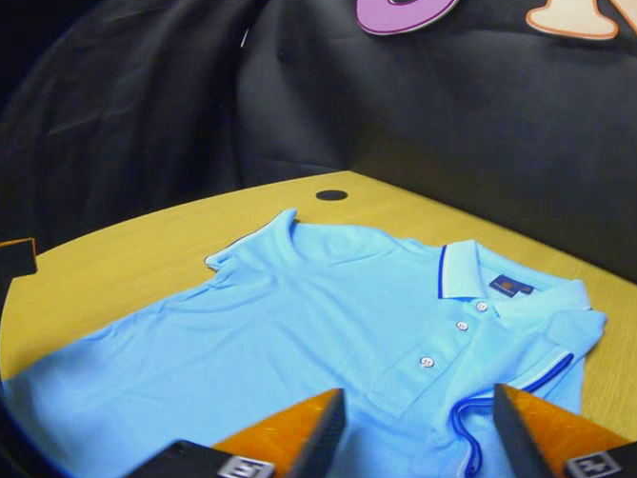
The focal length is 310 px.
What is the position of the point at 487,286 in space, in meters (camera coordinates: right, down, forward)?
(0.164, 0.053, 0.261)

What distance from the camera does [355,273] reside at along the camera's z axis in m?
0.29

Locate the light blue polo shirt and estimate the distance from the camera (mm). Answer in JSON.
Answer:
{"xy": [309, 328], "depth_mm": 222}

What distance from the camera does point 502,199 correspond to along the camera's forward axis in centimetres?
36.7

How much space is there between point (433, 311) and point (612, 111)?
333 millimetres

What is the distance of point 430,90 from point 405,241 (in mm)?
271

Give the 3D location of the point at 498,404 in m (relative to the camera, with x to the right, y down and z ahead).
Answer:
(0.081, 0.093, 0.108)

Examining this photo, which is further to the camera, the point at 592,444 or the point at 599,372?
the point at 599,372

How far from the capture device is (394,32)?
1.267ft

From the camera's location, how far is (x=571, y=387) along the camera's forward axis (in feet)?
0.39

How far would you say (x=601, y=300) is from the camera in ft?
0.68

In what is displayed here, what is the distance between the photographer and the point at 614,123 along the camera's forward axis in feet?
0.64

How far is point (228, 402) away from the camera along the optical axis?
16.6cm

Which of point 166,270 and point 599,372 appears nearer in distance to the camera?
point 599,372

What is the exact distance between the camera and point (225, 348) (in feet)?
0.69

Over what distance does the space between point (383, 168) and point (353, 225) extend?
214 millimetres

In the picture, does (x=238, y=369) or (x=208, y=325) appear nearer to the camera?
(x=238, y=369)

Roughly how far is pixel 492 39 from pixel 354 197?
1.181ft
